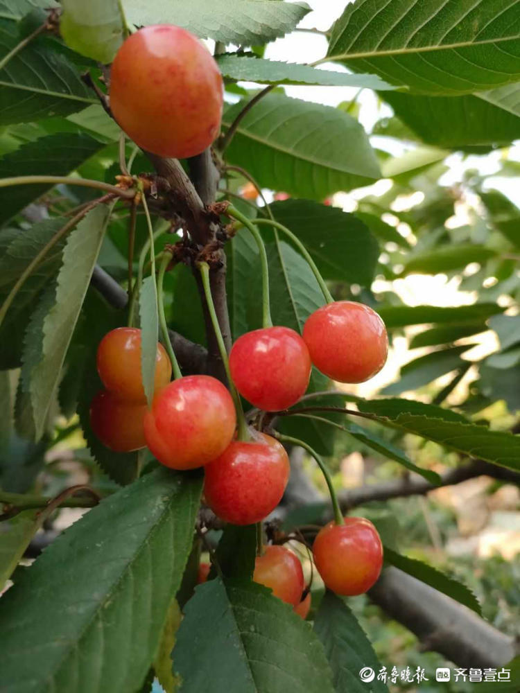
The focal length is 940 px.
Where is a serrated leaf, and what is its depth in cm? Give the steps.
Pixel: (62, 314)
Endpoints: (37, 437), (97, 206)
Size in pixels = sqrt((97 - 37)^2 + (437 - 206)^2) = 239 px
Real size: about 5.1 cm
Depth = focal length * real size / size in pixels = 940 * 5.1 / 239 = 20.1 cm
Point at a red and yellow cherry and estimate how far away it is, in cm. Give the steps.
Pixel: (166, 91)
Endpoints: (145, 27), (187, 156)
Size in pixels = sqrt((187 - 145)^2 + (156 - 27)^2) = 136 px
Real size: about 2.5 cm
Depth = focal length * real size / size in pixels = 940 * 2.5 / 136 = 17.3 cm
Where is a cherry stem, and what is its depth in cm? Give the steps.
Pixel: (223, 351)
Endpoints: (200, 262), (245, 439)
Size in pixels = sqrt((245 - 200)^2 + (439 - 262)^2) = 183 px
Real size: about 4.1 cm
Depth = focal length * real size / size in pixels = 940 * 4.1 / 183 = 21.1 cm
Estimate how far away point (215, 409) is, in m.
0.19
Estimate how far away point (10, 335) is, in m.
0.26
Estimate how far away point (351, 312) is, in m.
0.21
